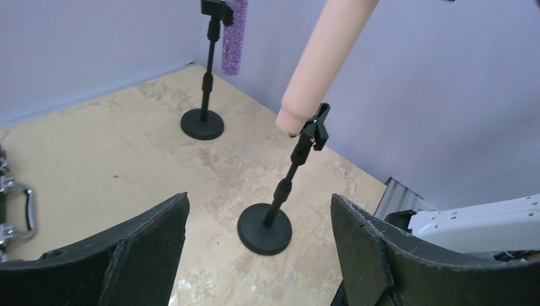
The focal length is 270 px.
How far does the purple microphone at pixel column 233, row 31 sit to either side of the jaws? [mm] left: 67
How much farther forward along the gripper's axis is the purple microphone at pixel column 233, row 31 than the fingertips? [mm] Leave out the unit. 430
How far forward must the end effector still travel before its fingertips draw level with the small tripod at pixel column 265, row 227? [mm] Leave out the unit. 167
